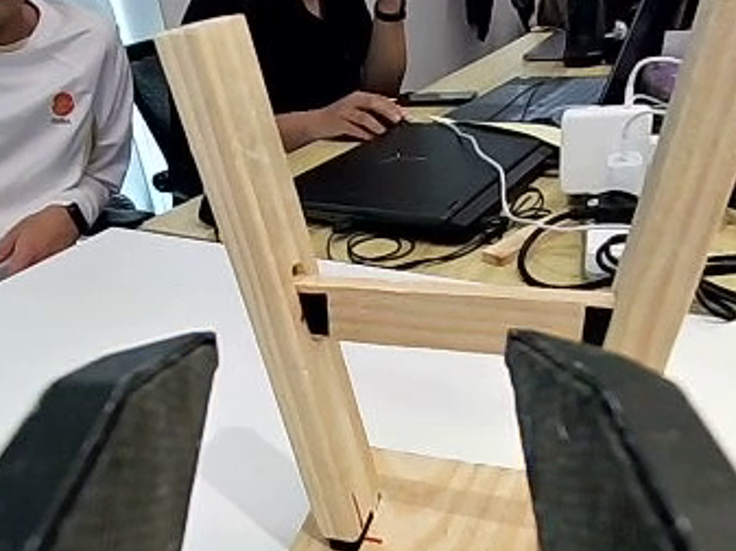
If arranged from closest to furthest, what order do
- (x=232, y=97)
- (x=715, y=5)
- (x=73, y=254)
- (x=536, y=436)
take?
(x=536, y=436)
(x=715, y=5)
(x=232, y=97)
(x=73, y=254)

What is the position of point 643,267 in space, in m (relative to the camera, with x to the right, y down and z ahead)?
(0.081, -0.002, 0.196)

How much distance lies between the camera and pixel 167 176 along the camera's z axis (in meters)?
1.278

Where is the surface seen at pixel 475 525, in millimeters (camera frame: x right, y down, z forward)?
(47, 109, 285)

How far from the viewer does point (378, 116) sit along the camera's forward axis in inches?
40.13

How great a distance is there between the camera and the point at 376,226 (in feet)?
2.220

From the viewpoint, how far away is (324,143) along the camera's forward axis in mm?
1020

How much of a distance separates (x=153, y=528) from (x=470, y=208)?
23.62 inches

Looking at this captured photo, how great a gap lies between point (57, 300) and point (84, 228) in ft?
1.439

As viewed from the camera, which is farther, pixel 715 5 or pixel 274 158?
pixel 274 158

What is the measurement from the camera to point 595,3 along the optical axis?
4.085 ft

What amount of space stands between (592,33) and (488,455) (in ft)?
3.641

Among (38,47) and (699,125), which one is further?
(38,47)

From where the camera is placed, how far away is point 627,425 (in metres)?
0.065

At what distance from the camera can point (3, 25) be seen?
902 mm

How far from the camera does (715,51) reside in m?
0.169

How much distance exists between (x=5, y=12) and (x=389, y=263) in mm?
641

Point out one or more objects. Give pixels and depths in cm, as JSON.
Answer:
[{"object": "upright legs", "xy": [274, 270], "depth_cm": 24.7}]
